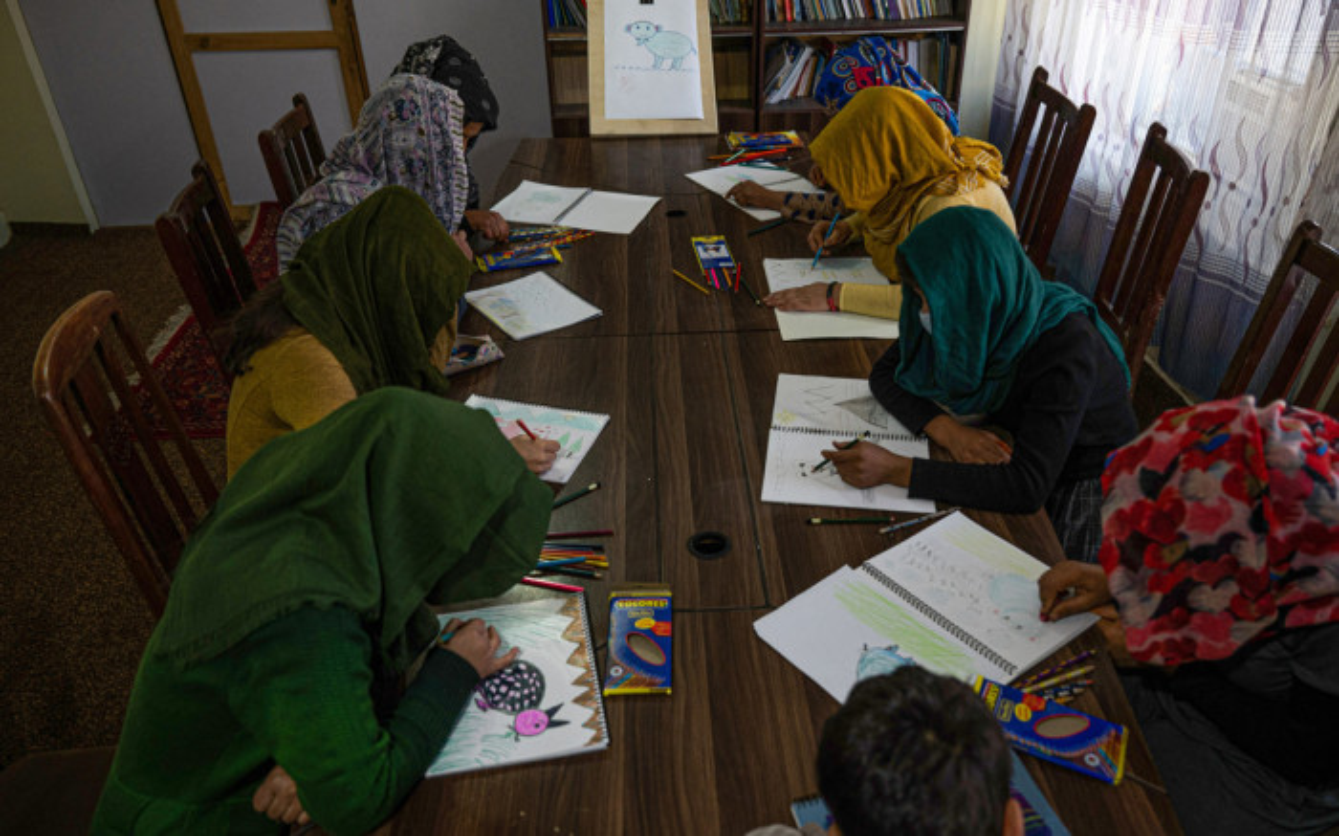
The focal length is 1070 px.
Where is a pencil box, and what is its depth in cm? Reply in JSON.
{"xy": [1056, 731], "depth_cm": 120.7}
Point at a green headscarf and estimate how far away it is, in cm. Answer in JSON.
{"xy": [360, 528], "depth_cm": 110.6}
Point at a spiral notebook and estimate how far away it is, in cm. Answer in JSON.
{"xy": [922, 613], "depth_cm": 137.0}
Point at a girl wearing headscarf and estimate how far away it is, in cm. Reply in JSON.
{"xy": [999, 379], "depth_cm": 172.2}
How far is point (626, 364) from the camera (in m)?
1.94
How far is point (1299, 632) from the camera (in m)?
1.30
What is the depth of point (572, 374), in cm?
190.8
